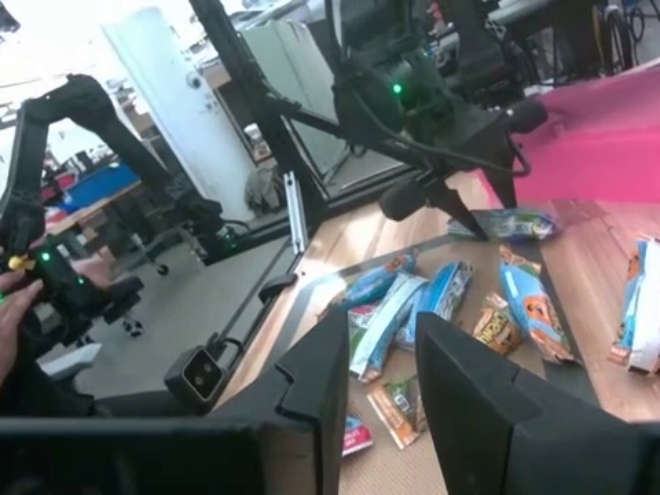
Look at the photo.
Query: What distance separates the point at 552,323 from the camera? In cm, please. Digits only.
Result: 29.8
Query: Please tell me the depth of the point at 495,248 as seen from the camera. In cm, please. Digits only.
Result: 46.4
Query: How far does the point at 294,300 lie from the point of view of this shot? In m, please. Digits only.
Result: 0.597
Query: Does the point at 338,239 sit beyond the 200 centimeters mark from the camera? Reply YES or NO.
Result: NO
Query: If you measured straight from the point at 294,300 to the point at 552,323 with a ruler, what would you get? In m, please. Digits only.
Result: 0.358
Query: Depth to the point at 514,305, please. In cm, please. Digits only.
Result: 33.4
